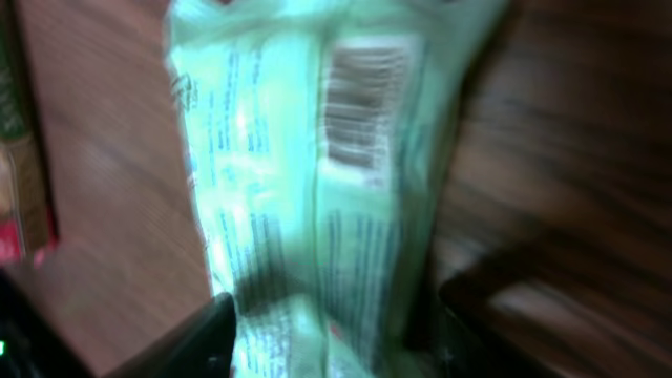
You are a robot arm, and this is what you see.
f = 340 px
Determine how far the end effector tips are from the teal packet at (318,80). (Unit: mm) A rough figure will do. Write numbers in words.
Sixty-two millimetres
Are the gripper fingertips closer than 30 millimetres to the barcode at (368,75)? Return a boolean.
False
